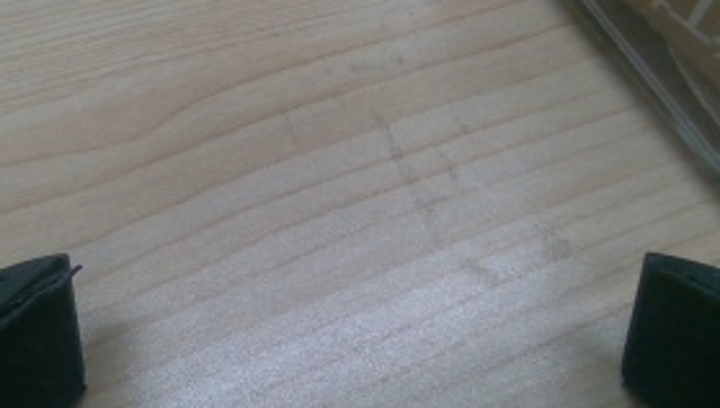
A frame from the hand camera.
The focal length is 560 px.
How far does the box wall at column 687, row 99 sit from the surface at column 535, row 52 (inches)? 1.4 in
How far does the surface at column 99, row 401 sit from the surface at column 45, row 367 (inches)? 1.2 in
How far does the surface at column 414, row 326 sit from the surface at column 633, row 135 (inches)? 2.7 in
